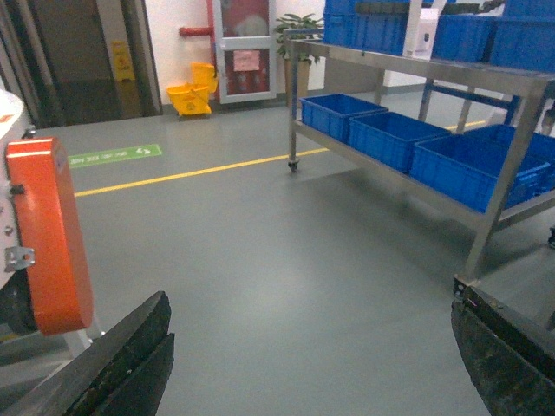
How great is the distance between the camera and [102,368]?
0.07 m

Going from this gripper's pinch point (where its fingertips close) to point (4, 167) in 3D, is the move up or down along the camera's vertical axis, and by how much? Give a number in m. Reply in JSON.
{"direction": "up", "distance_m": 0.125}

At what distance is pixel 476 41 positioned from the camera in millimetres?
1433

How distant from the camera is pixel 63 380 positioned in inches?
2.64

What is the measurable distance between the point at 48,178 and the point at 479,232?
1.39 m

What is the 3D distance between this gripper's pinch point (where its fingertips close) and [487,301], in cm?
4.4

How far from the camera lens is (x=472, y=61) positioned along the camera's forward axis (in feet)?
4.84

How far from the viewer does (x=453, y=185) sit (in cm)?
145.0

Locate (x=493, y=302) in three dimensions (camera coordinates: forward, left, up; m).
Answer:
(0.087, -0.052, -0.022)

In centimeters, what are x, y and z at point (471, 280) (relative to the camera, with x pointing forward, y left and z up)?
(144.1, -76.5, -26.3)

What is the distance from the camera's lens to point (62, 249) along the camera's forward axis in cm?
75.6

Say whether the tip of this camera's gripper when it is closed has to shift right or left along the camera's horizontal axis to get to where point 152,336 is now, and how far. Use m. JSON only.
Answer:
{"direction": "left", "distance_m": 0.044}

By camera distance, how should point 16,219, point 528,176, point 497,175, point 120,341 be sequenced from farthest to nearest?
point 497,175, point 528,176, point 16,219, point 120,341

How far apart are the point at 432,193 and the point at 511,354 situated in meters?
1.54

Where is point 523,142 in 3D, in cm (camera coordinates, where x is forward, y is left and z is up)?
(112.4, -76.6, 24.1)

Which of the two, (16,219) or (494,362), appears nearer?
(494,362)

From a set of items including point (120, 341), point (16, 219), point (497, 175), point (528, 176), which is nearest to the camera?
point (120, 341)

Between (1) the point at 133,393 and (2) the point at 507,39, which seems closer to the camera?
(1) the point at 133,393

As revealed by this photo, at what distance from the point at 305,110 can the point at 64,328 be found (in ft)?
6.17

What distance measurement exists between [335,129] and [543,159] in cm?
102.6

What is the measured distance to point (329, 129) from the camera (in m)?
2.11

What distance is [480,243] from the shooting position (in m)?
1.34

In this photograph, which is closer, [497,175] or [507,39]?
[507,39]

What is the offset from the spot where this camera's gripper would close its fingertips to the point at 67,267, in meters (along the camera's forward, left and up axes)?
(0.658, 0.485, -0.088)

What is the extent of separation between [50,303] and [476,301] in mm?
863

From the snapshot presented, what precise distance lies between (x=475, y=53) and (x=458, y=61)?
0.07 meters

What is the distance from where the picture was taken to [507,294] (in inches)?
60.65
